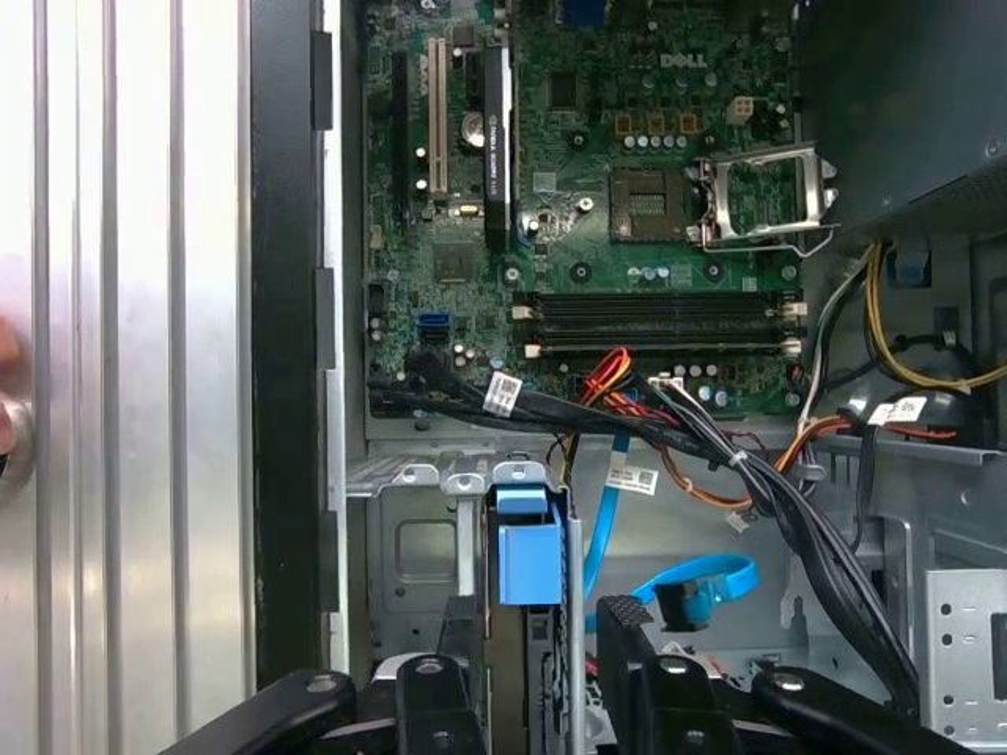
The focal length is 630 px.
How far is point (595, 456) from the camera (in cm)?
36.1
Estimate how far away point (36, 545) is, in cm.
36.1
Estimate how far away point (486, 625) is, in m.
0.21
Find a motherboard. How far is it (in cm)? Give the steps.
Location: (554, 224)
Edges: (368, 209), (806, 209)
Apparent size = 806 − 368 = 438 px
Physical size ≈ 24.1 cm
Distance = focal length × physical size / apparent size = 630 × 24.1 / 438 = 34.7 cm
